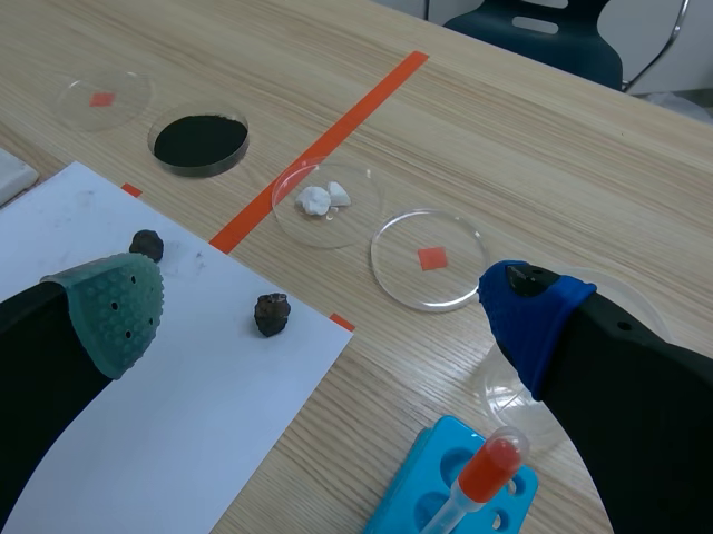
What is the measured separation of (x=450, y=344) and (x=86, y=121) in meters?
0.391

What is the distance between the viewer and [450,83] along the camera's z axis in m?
0.456

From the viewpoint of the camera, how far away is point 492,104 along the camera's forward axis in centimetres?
43.9

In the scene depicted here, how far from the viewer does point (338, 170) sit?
384mm

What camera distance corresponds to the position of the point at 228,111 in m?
0.421

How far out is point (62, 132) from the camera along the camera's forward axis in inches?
15.73

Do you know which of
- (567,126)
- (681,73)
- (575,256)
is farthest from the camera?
(681,73)

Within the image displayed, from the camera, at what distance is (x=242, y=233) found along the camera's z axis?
34.6 cm

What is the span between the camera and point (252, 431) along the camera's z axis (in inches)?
10.48

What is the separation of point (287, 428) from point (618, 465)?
0.221 metres

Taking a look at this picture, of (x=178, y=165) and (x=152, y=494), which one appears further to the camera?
(x=178, y=165)

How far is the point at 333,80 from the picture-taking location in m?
0.452

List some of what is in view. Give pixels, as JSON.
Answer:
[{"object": "blue rack", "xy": [440, 502]}]

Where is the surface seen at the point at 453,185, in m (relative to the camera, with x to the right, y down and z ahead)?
(0.079, -0.069, 0.379)

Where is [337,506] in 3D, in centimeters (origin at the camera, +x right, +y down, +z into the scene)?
(-1.5, 13.8, 24.6)

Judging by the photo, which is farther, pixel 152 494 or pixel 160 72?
pixel 160 72

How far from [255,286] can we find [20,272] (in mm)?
176

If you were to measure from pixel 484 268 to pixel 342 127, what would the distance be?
192 mm
